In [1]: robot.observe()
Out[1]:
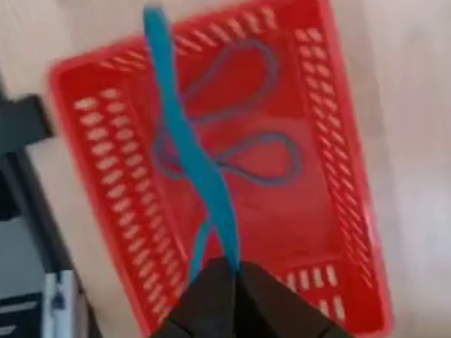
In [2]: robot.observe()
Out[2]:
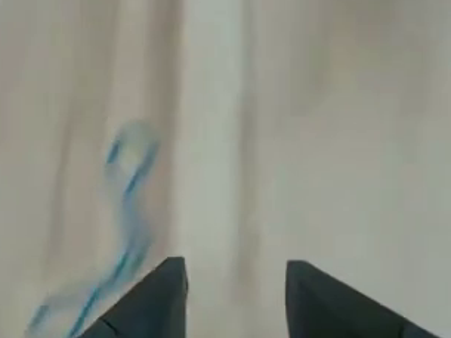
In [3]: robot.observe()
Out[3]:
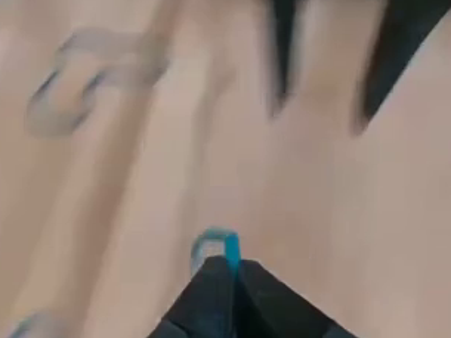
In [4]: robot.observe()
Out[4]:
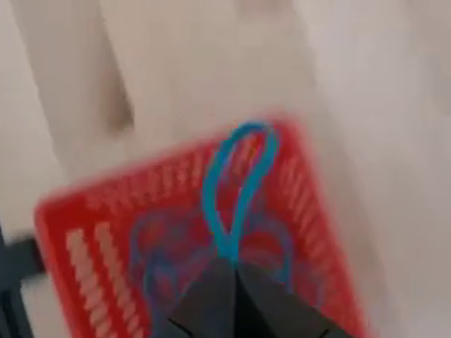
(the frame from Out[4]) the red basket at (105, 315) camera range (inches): 8.3
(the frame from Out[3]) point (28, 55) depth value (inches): 15.7
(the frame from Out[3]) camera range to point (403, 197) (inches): 13.3
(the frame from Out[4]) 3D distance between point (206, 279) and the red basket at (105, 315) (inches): 5.5
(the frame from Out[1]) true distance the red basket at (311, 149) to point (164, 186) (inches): 3.1
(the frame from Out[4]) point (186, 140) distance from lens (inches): 9.6
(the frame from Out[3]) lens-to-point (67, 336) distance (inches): 10.3
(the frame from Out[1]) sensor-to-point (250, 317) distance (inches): 3.4
